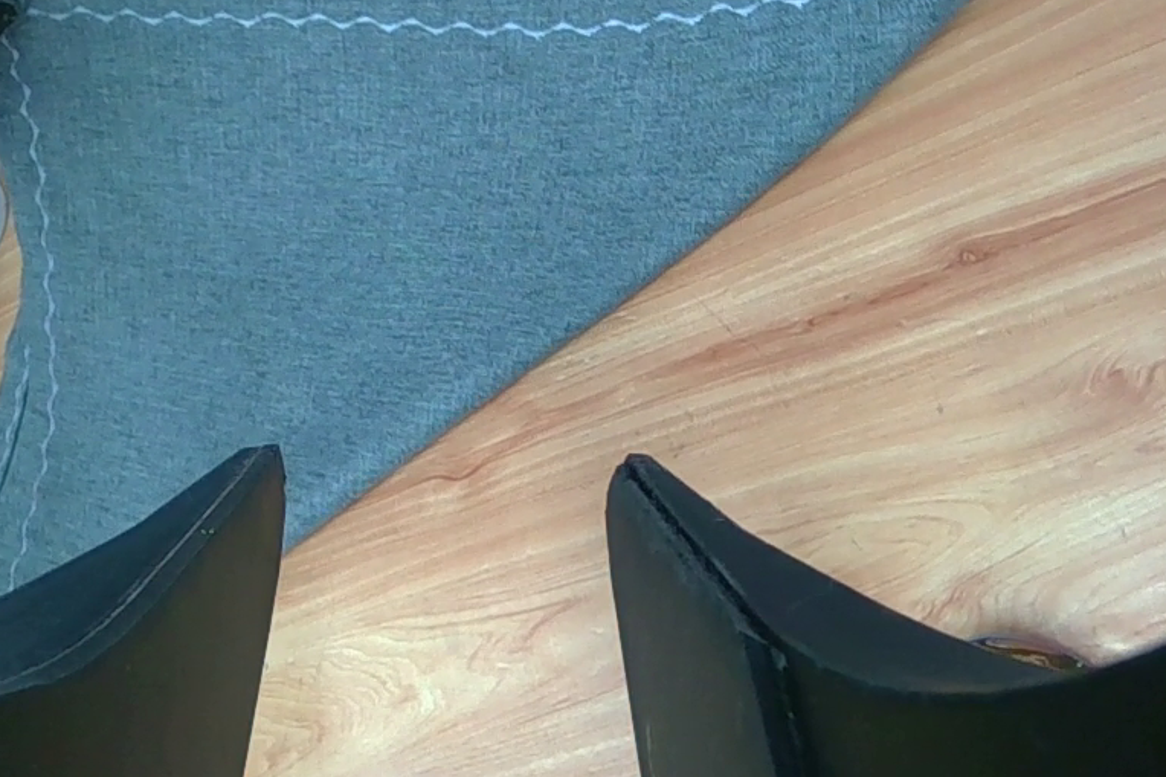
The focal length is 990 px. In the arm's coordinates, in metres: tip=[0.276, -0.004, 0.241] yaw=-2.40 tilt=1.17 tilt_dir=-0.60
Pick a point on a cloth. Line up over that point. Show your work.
Cloth: at (371, 150)
Where the gripper would land: (762, 538)
Gap right in the image ≈ -0.162 m
Gap up in the image ≈ 0.180 m
Image right, in the arm's axes = (cos(yaw), sin(yaw)) = (cos(-2.40), sin(-2.40)) = (-0.737, -0.675)
Image up, in the arm's axes = (-sin(yaw), cos(yaw)) = (0.675, -0.737)
Move = gap right × image right + gap up × image up = -0.162 × (-0.737, -0.675) + 0.180 × (0.675, -0.737) = (0.241, -0.023) m
New position = tip + move = (0.276, -0.004) + (0.241, -0.023) = (0.517, -0.027) m
Length of the move = √(0.241² + (-0.023)²) = 0.242 m
Lined up before the move (within 0.02 m)? 0.242 ≥ 0.02, so no
